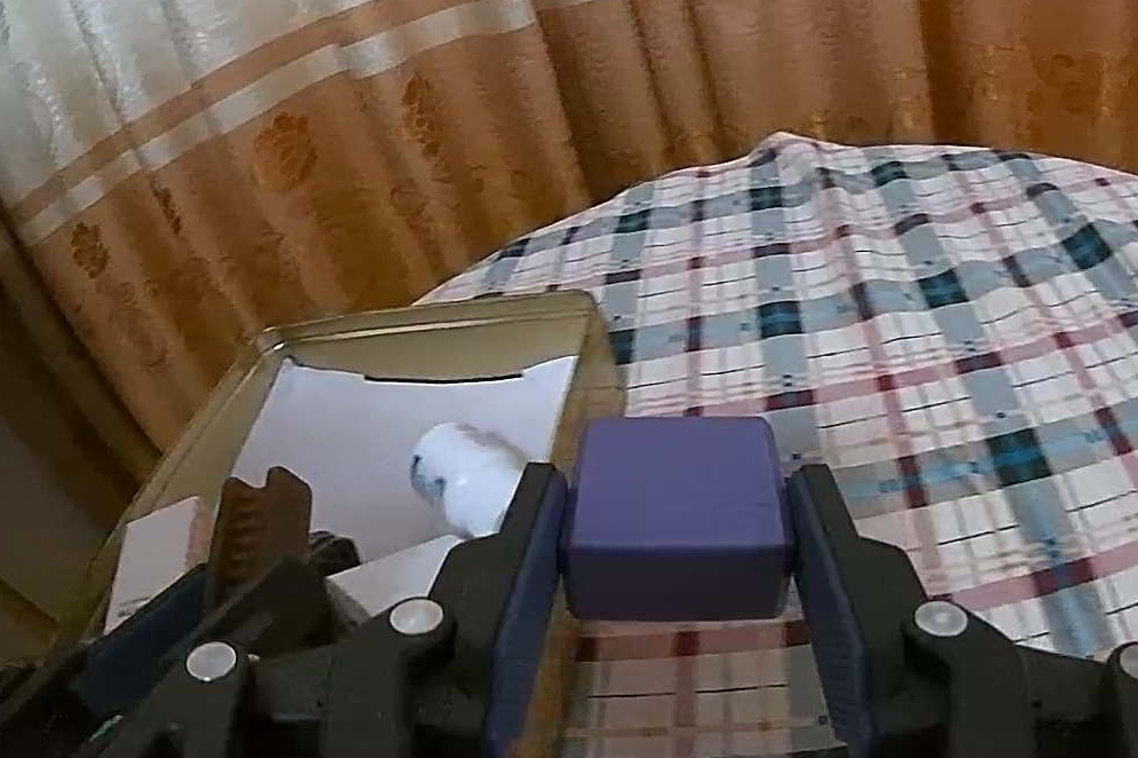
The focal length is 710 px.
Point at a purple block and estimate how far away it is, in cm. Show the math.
Pixel: (679, 502)
Endpoints: (571, 519), (784, 519)
Apparent span = 784 - 571 = 213 px
Actual span ~ 3.5 cm
Depth = focal length * actual span / apparent span = 710 * 3.5 / 213 = 11.7 cm
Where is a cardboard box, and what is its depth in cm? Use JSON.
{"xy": [482, 341], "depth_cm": 32.4}
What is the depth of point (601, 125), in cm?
62.7
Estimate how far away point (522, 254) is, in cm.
43.3
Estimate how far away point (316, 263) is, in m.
0.708
